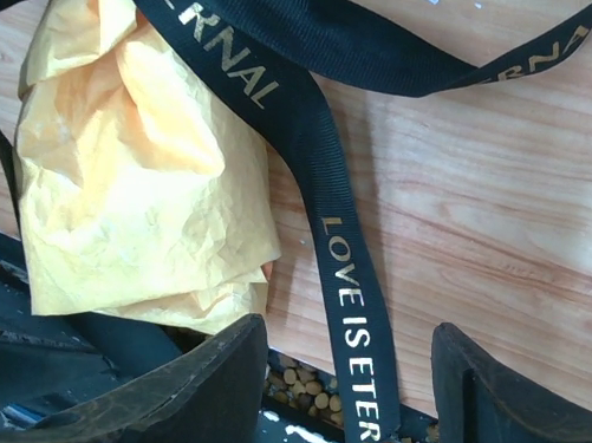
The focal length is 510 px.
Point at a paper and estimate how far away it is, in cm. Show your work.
Position in the image: (151, 239)
Edges: (19, 159), (266, 159)
Size in the image = 266 - 19 = 247 px
Actual size: about 7.5 cm
Depth = focal length * actual size / size in the image = 510 * 7.5 / 247 = 15.5 cm
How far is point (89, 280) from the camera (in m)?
0.17
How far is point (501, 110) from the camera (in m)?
0.16
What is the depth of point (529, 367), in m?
0.17
